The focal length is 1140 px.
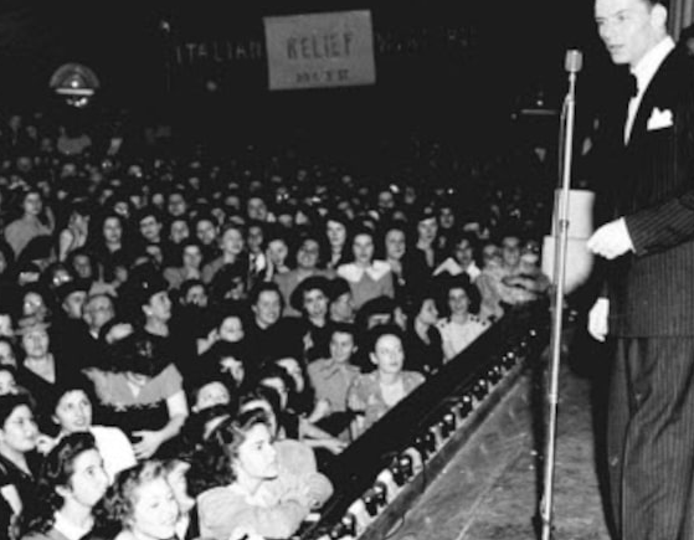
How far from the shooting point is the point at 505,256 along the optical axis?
8608mm

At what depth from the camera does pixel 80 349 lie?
590cm

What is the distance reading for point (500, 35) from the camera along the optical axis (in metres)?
16.7

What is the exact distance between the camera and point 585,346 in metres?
5.77

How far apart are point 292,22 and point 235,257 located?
5.12m

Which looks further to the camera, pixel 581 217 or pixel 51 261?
pixel 51 261

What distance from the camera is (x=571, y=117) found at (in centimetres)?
266

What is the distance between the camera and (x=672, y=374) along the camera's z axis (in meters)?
2.49

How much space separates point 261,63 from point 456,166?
3.38 metres

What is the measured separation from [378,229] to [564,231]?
6642 millimetres

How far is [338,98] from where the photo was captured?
17879 millimetres

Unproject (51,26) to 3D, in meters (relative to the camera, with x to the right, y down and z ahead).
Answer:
(-4.31, -3.55, 16.70)

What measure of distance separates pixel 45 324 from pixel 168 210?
13.3 feet

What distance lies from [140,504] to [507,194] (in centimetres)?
1211

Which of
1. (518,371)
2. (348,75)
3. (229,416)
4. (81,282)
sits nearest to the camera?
(229,416)

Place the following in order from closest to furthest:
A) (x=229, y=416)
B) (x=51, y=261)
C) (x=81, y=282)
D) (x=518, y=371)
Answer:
1. (x=229, y=416)
2. (x=518, y=371)
3. (x=81, y=282)
4. (x=51, y=261)

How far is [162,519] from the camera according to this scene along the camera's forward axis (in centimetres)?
342

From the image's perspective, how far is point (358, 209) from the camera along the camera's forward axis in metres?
11.0

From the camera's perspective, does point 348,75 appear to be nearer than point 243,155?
Yes

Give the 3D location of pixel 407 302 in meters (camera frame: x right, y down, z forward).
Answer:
(0.42, 0.22, 7.95)

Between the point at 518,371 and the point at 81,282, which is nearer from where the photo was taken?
the point at 518,371

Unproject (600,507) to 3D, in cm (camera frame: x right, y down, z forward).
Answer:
(81, 76, 367)

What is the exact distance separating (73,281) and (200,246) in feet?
5.47
